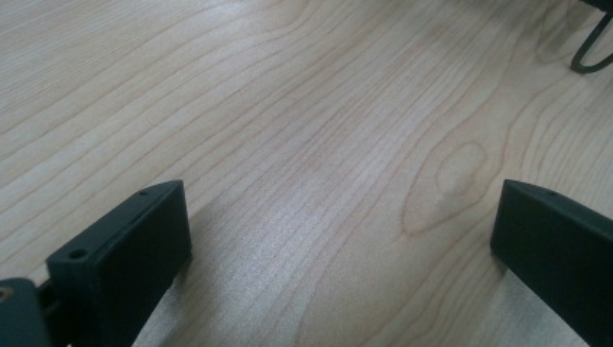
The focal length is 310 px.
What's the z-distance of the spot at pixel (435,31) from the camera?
Approximately 13.9 cm.
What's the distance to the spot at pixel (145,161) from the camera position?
Its depth is about 11.0 cm.
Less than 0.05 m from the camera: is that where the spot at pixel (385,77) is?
no
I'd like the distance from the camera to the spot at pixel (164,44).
Depth: 13.6 cm.
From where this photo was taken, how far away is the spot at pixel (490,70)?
12.9 cm from the camera.
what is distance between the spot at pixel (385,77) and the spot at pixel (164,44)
9.6 cm
